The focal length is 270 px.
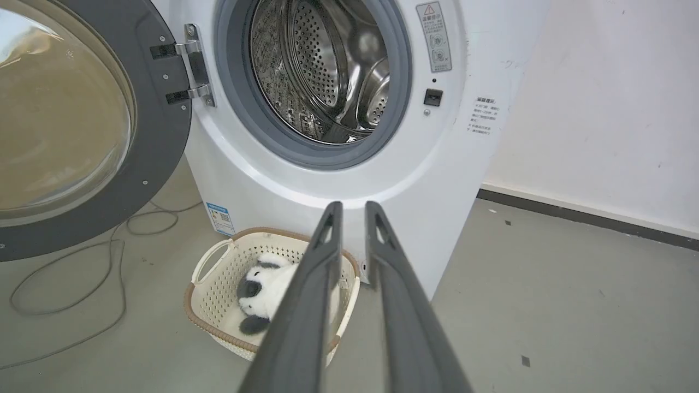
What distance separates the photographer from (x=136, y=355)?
21.32 inches

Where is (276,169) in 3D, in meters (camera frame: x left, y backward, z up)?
(0.152, -0.570, 0.053)

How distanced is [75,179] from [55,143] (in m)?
0.06

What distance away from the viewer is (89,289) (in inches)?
25.93

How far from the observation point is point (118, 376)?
0.51 m

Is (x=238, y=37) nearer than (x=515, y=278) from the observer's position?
Yes

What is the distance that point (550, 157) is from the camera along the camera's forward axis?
82.7 cm

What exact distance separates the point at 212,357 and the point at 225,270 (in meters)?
0.18

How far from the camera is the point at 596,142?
75.7 cm

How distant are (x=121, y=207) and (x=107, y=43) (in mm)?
269

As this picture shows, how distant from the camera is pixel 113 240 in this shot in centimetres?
79.5

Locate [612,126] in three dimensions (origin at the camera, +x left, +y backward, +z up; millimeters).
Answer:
(-748, -723, 190)

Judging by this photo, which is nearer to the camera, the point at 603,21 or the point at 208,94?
the point at 208,94

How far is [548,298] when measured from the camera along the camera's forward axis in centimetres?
67.9

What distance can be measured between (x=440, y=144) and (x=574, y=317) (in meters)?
0.61

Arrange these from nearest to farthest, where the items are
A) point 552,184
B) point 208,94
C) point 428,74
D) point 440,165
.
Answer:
1. point 428,74
2. point 440,165
3. point 208,94
4. point 552,184

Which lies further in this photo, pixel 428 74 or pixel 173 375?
pixel 173 375

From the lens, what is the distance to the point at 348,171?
50.7 cm

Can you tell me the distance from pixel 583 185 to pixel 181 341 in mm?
1196

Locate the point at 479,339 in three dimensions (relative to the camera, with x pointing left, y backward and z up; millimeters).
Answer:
(-298, -595, -328)

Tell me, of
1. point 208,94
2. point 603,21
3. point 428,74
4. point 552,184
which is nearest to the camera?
point 428,74

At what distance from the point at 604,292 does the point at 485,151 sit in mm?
679

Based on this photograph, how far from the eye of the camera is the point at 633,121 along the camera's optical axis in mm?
698
